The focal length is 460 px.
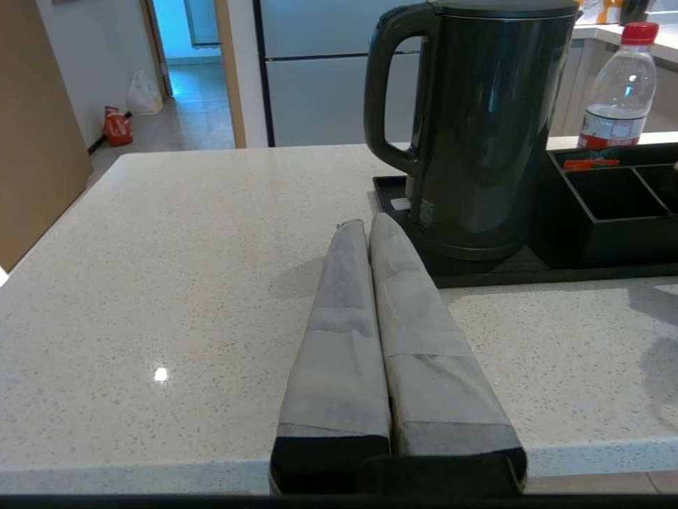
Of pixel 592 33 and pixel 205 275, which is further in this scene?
pixel 592 33

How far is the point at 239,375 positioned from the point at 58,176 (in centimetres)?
271.3

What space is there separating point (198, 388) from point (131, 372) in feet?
0.21

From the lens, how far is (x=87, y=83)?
341.7 cm

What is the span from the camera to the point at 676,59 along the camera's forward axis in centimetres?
151.0

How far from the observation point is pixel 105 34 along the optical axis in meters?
3.76

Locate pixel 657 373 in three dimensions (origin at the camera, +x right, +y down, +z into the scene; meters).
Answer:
(0.260, 0.097, 0.378)

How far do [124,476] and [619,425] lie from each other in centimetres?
36.0

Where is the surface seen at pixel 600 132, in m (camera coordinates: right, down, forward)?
(0.310, -0.144, 0.552)

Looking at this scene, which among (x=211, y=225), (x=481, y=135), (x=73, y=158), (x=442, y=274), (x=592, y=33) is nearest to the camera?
(x=481, y=135)

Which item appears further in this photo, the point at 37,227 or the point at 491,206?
the point at 37,227

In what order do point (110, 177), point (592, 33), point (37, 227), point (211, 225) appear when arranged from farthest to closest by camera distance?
point (37, 227)
point (592, 33)
point (110, 177)
point (211, 225)

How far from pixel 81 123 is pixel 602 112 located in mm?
3553

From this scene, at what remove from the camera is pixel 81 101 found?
3287 mm

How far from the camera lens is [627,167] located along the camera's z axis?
1.694 feet

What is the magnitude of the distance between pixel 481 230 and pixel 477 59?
0.566 ft

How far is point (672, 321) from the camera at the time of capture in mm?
430

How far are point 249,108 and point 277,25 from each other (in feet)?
1.27

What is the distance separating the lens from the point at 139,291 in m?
0.47

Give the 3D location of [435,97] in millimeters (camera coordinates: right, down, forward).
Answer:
(93, -150, 448)

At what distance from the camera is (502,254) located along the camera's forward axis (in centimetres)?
51.1

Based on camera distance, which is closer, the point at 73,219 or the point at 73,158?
the point at 73,219

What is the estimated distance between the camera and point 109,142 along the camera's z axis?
3615 millimetres
